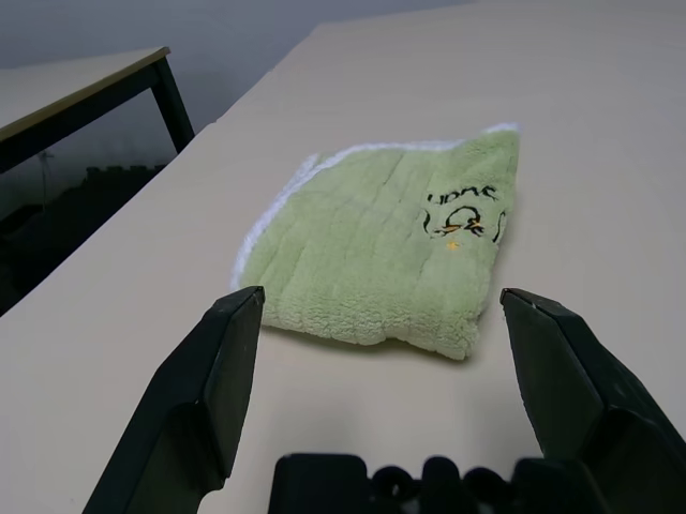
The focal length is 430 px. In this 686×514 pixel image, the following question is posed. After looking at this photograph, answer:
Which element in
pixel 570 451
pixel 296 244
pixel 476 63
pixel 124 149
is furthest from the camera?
pixel 124 149

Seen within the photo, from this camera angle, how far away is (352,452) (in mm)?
169

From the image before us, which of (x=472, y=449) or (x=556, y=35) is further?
(x=556, y=35)

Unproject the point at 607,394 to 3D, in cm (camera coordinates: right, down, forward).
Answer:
(4.8, 2.3, 7.5)

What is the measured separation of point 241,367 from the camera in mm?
101

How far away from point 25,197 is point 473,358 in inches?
104.72

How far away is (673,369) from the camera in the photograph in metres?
0.173

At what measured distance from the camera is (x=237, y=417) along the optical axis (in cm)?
9.4

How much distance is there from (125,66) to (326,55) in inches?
20.65

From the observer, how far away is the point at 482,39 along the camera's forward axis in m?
0.633

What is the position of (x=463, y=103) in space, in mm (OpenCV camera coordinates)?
(129, -169, 439)

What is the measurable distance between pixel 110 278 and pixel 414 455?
23.4cm

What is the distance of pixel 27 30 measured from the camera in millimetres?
1535

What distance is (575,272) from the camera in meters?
0.224

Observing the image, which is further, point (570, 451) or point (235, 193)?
point (235, 193)

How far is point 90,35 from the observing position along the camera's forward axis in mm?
1492

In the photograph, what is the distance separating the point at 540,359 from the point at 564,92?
0.415 metres
